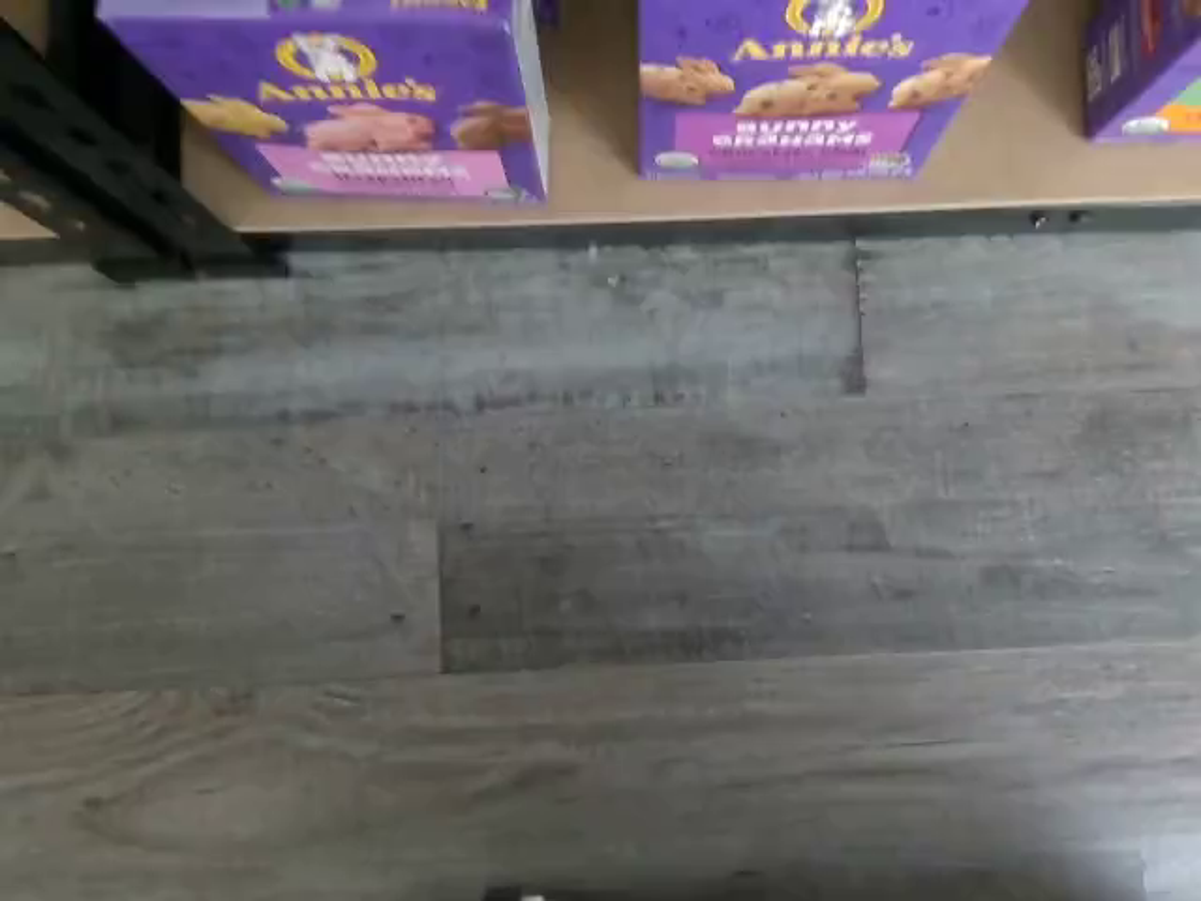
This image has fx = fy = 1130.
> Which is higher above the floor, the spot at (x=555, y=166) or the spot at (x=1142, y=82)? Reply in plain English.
The spot at (x=1142, y=82) is higher.
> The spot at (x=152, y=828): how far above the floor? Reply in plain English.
Its height is 0.000 m.
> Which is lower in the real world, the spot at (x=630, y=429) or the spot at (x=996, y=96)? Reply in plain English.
It's the spot at (x=630, y=429).
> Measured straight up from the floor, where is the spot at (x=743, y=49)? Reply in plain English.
Its height is 0.211 m.
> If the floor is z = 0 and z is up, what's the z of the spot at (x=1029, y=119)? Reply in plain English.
It's 0.071 m up.
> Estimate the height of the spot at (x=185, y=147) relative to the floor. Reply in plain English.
Its height is 0.075 m.
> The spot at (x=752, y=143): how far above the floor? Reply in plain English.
Its height is 0.121 m.
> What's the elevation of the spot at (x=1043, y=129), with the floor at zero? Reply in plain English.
It's 0.071 m up.
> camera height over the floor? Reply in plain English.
The camera is at 0.625 m.
